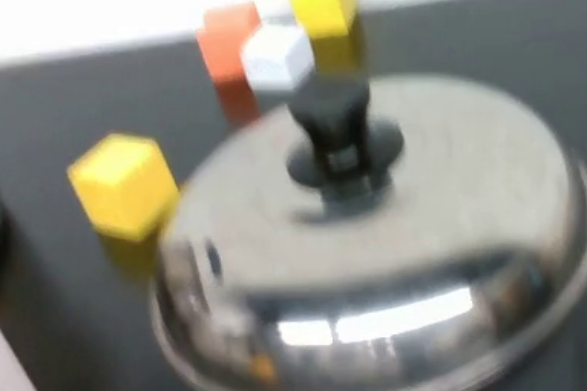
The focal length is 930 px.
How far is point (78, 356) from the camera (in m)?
0.42
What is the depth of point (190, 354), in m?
0.38
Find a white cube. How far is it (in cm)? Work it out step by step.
Location: (276, 55)
Edge pixels: (242, 58), (313, 54)
Span in the image = √((313 - 242)² + (58 - 54)²) = 71 px
True span ≈ 4.6 cm
Distance from the camera = focal length · true span / span in the image = 930 · 4.6 / 71 = 60.3 cm
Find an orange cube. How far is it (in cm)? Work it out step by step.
Location: (227, 28)
Edge pixels: (225, 9), (237, 78)
Span in the image = √((237 - 225)² + (78 - 9)²) = 70 px
True span ≈ 4.8 cm
Distance from the camera = focal length · true span / span in the image = 930 · 4.8 / 70 = 63.8 cm
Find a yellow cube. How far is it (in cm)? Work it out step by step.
Location: (123, 181)
Edge pixels: (102, 140), (148, 232)
Span in the image = √((148 - 102)² + (232 - 140)²) = 103 px
True span ≈ 5.7 cm
Distance from the camera = focal length · true span / span in the image = 930 · 5.7 / 103 = 51.5 cm
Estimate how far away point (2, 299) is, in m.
0.47
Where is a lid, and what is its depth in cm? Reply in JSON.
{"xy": [368, 252], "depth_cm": 37.3}
